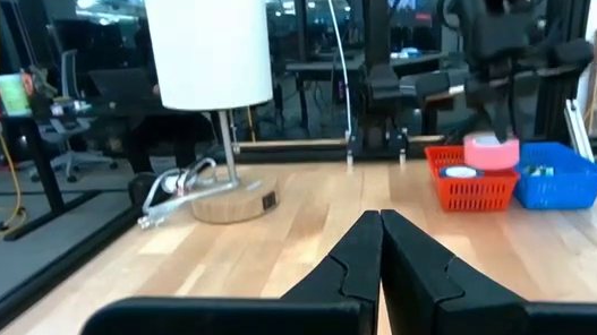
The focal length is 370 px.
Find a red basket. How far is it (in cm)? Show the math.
Position in the image: (484, 192)
Opposite edges: (434, 178), (518, 178)
Apparent span = 518 - 434 = 84 px
True span ≈ 11.3 cm
Depth = focal length · true span / apparent span = 370 · 11.3 / 84 = 49.8 cm
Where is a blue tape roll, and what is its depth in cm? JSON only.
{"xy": [457, 171], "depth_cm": 54.7}
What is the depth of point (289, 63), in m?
2.152
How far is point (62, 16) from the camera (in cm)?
321.5
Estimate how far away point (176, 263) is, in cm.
44.5
